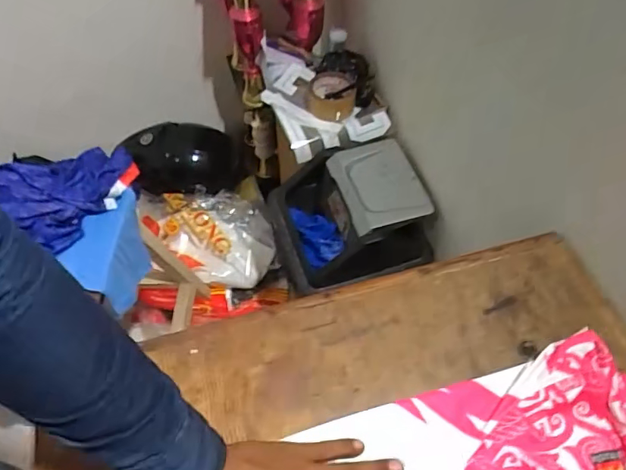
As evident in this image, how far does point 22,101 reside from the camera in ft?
5.22

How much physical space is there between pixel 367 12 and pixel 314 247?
1.800ft

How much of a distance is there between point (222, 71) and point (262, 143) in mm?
226

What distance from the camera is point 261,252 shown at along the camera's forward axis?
1.40 metres

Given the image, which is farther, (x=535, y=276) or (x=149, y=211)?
(x=149, y=211)

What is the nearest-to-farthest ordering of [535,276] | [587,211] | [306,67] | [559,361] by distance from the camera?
1. [559,361]
2. [535,276]
3. [587,211]
4. [306,67]

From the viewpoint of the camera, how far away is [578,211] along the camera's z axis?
3.345 feet

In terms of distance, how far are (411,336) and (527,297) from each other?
5.44 inches

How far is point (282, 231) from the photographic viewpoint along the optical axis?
1.07m

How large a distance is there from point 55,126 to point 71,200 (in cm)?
93.2

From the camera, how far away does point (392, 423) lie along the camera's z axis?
48.3 cm

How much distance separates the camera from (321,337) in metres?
0.54

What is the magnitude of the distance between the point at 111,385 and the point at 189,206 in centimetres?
109.7

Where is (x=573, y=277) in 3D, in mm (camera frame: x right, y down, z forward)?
(288, 46, 560)

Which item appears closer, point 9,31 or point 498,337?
point 498,337

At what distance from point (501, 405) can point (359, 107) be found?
0.78 m

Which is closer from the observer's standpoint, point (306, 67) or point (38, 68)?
point (306, 67)

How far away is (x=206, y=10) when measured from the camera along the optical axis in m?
1.27

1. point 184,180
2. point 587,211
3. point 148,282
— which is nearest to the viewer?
point 587,211

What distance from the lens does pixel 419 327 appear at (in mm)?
541

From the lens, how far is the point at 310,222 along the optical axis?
101.4cm

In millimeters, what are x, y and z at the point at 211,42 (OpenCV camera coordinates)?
(-271, -510, 1345)

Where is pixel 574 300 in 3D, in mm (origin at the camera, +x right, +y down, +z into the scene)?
(282, 71, 546)
